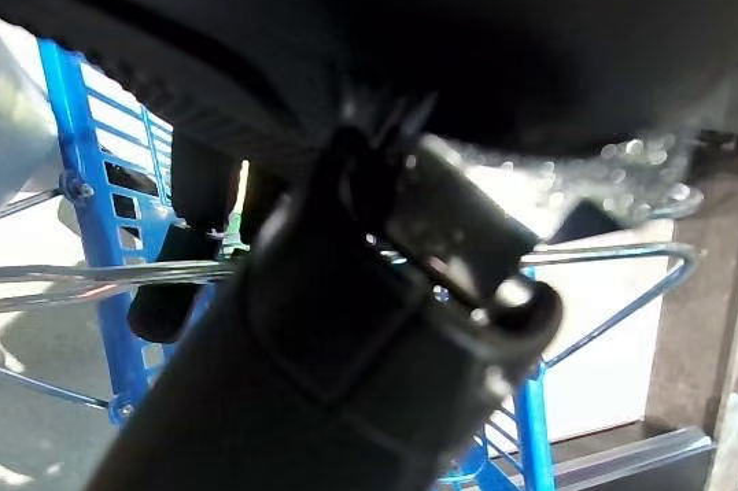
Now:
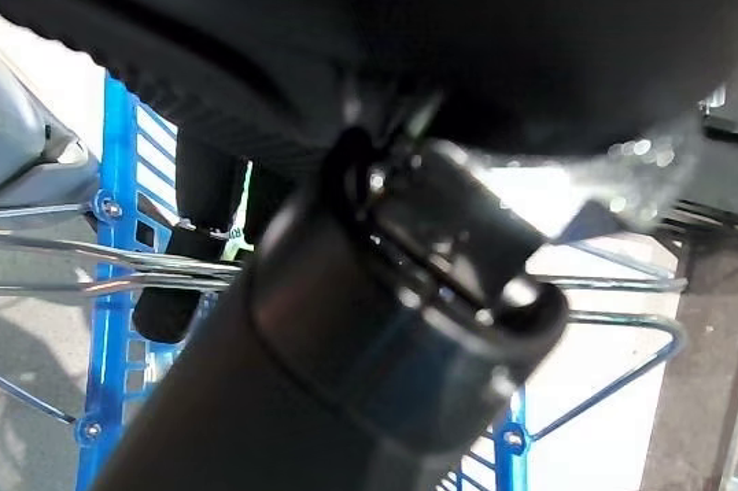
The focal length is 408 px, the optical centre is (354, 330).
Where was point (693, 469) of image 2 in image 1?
[694, 391]
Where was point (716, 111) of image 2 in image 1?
hidden
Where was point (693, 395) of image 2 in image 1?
[691, 319]
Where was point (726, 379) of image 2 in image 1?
[722, 299]
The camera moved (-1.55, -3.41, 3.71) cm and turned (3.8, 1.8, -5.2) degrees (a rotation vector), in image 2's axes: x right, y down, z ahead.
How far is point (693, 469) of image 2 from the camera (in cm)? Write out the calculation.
Match in image 1: (694, 391)
Lens distortion: small
Corrected for the turn = (694, 391) rotated by (-3.8, -1.8, 5.2) degrees = (670, 447)
Disparity in x = 670 − 693 = -23 px
Pixels from centre = 670 − 354 = 316 px
Depth = (focal length × move right − pixels from centre × move ahead) / disparity = (408 × (-1.55) − 316 × 3.71) / (-23) = (-632.4 − 1172.36) / (-23) = -1804.76 / (-23) = 78.5 cm
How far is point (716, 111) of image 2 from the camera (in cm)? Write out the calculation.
Match in image 1: hidden, so can't triangulate
Estimated depth ≈ 50.3 cm
